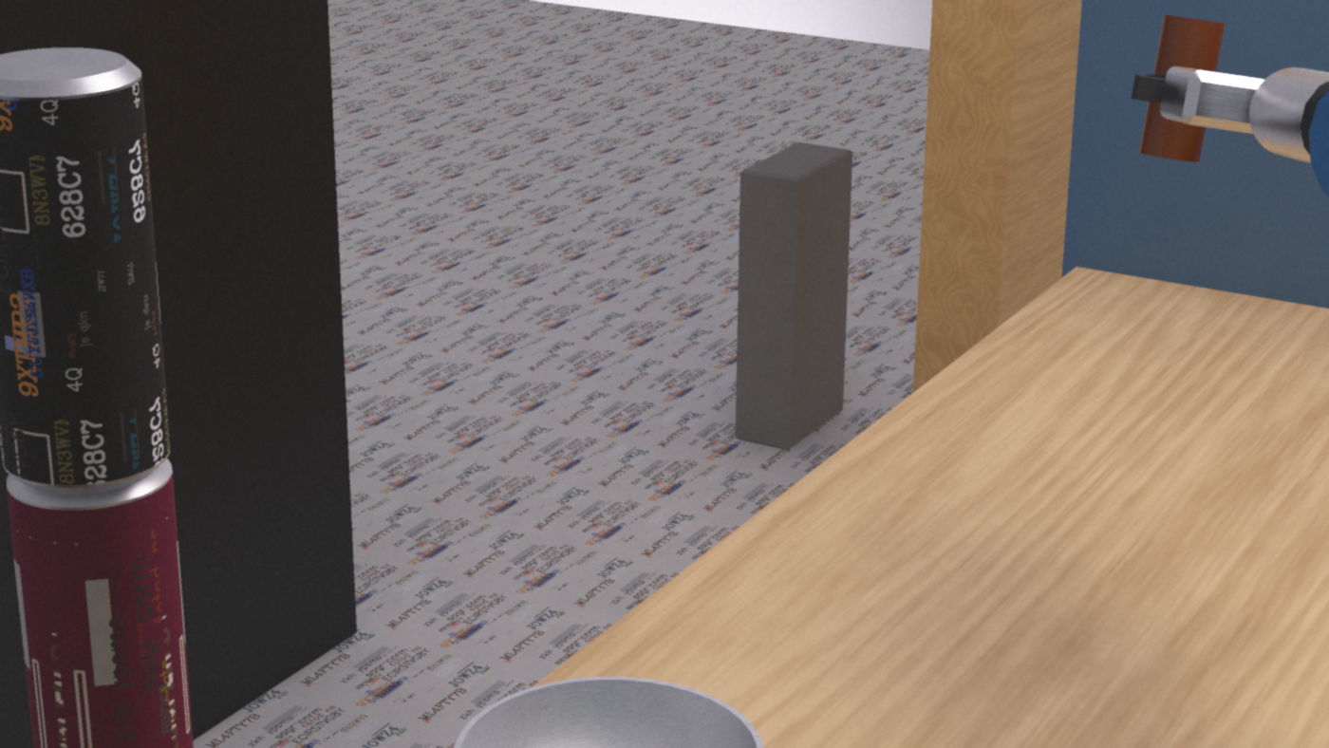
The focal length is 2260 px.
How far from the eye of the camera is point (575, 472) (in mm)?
3210

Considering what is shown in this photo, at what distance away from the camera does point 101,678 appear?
74.1cm

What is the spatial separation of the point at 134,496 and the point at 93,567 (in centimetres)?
2.6

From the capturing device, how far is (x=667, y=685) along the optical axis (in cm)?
108.4

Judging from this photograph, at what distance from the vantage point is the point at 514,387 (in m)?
3.519

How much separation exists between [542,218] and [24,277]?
368.7cm

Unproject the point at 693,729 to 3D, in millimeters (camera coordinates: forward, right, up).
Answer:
(1078, 14, -169)

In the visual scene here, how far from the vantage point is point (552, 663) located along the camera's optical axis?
2673 millimetres

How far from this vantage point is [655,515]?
3.071m

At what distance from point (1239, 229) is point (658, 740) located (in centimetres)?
87.2

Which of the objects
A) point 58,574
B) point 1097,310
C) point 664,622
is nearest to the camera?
point 58,574

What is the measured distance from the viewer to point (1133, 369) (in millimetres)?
1626

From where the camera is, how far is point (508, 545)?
2980mm

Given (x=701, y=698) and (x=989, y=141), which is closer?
(x=701, y=698)

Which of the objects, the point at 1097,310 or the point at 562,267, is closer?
the point at 1097,310

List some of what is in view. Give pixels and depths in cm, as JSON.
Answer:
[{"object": "can", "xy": [78, 275], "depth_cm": 69.0}]

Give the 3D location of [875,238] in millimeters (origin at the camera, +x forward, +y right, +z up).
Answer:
(4261, 398, 255)
